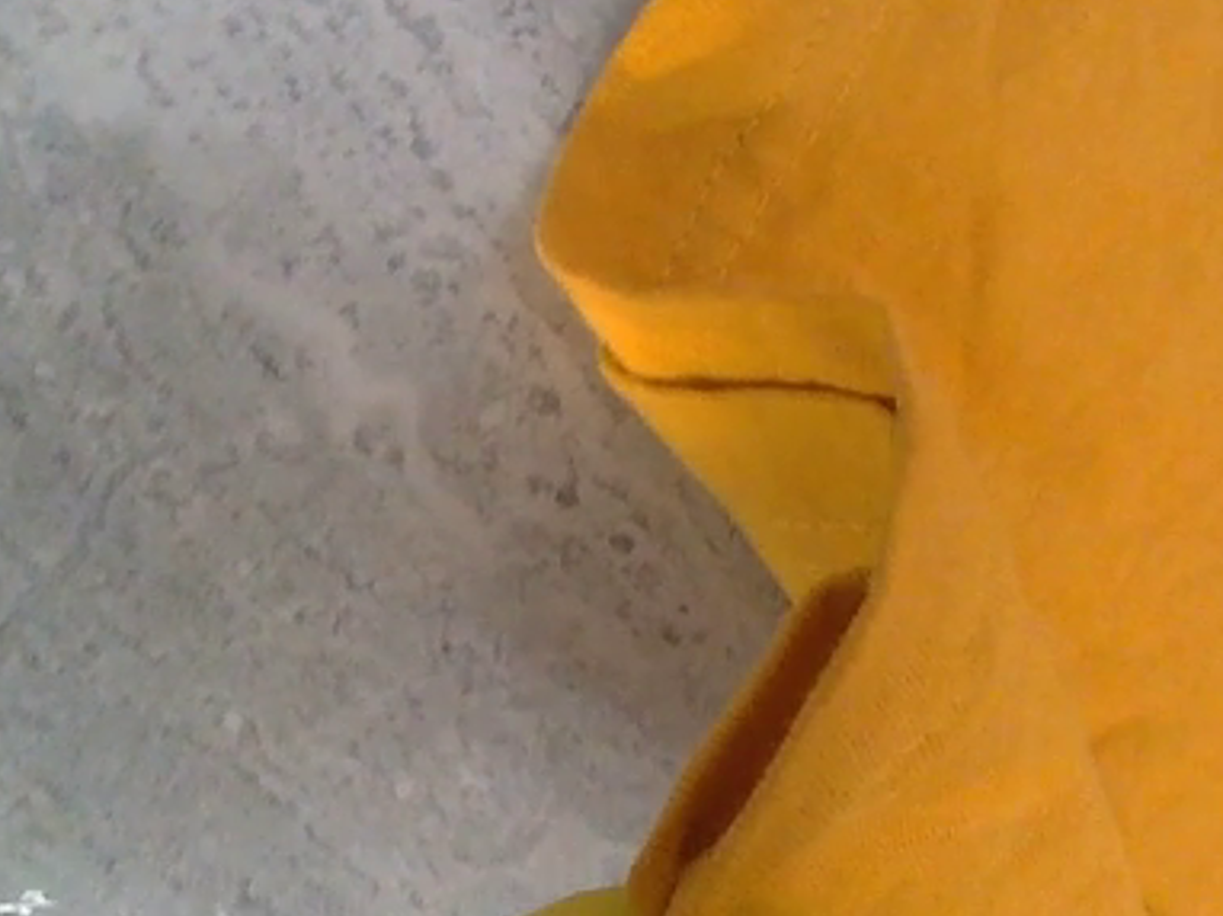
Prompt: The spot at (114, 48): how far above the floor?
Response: about 0 millimeters

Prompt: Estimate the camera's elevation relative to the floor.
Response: about 122 millimeters

